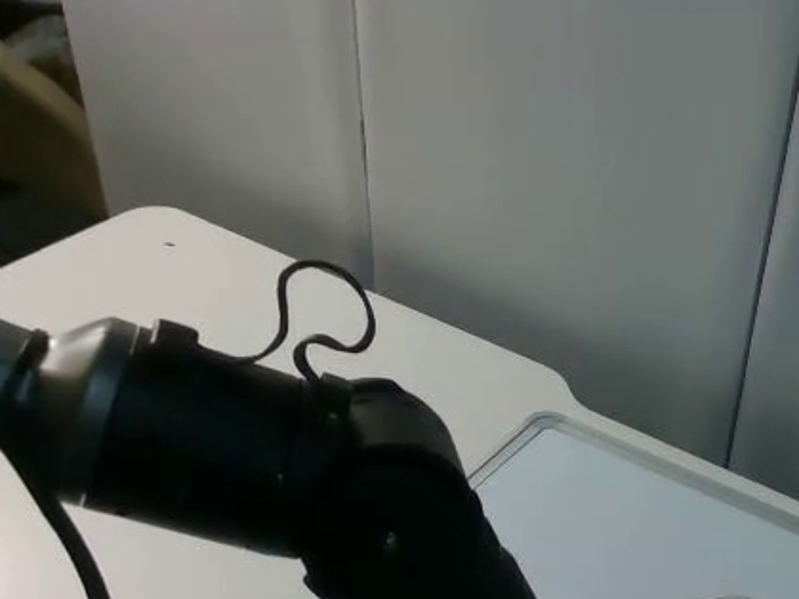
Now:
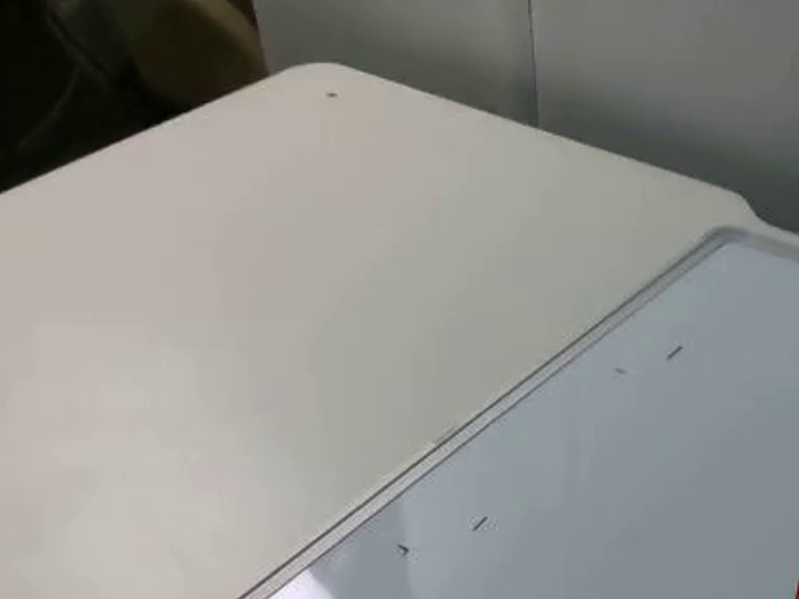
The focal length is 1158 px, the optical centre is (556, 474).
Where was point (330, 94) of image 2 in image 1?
[167, 244]
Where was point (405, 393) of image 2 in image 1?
[237, 590]
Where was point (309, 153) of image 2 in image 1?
[146, 312]
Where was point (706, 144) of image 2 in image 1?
[531, 319]
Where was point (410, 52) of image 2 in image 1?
[249, 199]
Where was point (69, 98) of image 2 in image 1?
out of view
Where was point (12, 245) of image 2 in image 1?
out of view
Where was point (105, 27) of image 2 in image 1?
out of view
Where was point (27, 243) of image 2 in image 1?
out of view
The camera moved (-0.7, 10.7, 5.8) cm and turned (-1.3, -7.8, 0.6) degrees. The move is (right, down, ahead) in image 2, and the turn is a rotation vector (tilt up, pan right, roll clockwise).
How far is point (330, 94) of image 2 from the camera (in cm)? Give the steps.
Match in image 1: (167, 244)
Lens distortion: small
Corrected for the turn = (167, 244) rotated by (1.3, 7.8, -0.6) degrees = (332, 228)
Shift in y = 228 - 94 = 134 px
Pixels from centre = 228 - 474 = -246 px
Depth = (focal length * move down - pixels from centre * move ahead) / shift = (1158 * 10.7 - (-246) * 5.8) / 134 = (12390.6 - (-1426.8)) / 134 = 13817.4 / 134 = 103.1 cm
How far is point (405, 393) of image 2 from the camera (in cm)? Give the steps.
Match in image 1: (237, 590)
Lens distortion: small
Corrected for the turn = (237, 590) rotated by (1.3, 7.8, -0.6) degrees = (403, 563)
Shift in y = 563 - 393 = 170 px
Pixels from centre = 563 - 474 = 89 px
Depth = (focal length * move down - pixels from centre * move ahead) / shift = (1158 * 10.7 - 89 * 5.8) / 170 = (12390.6 - 516.2) / 170 = 11874.4 / 170 = 69.8 cm
